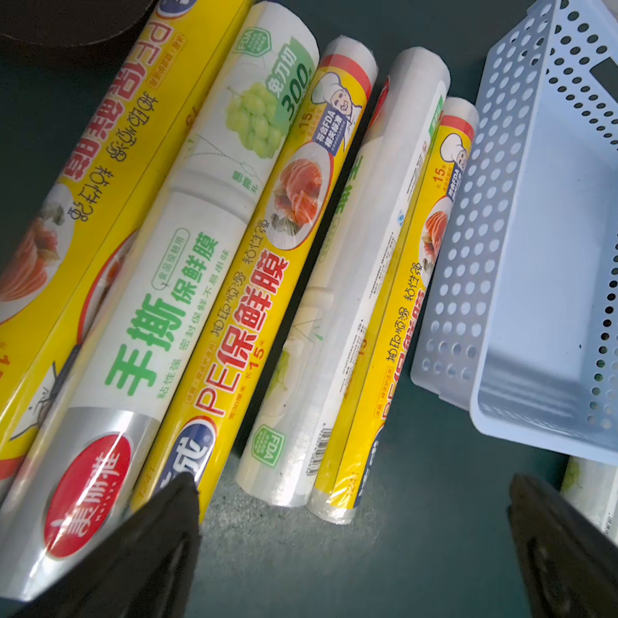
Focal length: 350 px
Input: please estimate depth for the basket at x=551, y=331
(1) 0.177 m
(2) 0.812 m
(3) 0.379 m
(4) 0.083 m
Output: (3) 0.379 m
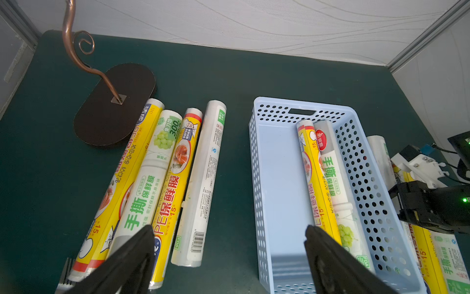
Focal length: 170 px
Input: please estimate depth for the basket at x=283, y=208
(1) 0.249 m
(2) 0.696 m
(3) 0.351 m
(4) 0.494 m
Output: (3) 0.351 m
